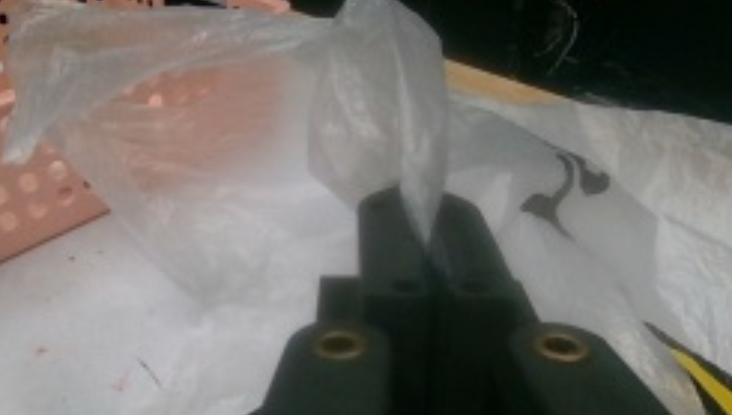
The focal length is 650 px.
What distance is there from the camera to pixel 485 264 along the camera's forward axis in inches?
3.41

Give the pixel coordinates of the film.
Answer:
[371, 91]

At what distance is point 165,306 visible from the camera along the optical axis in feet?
0.967

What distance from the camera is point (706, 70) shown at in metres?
1.624

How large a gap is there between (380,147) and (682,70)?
1784 mm

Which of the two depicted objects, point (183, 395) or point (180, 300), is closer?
point (183, 395)

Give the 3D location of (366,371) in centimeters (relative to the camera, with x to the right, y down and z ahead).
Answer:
(0.0, 1.7, 6.7)

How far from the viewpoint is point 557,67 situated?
74.74 inches

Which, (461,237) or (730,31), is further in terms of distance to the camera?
(730,31)

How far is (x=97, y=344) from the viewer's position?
0.276 meters

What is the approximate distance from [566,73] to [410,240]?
193.8 centimetres

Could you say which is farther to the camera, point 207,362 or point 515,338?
point 207,362

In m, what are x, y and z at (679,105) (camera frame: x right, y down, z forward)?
(0.824, -0.267, 1.716)

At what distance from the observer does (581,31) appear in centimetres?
187.5

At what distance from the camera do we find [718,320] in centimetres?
26.1

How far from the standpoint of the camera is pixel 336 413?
0.061 meters

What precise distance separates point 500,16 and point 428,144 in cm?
171.4

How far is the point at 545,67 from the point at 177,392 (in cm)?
181.9
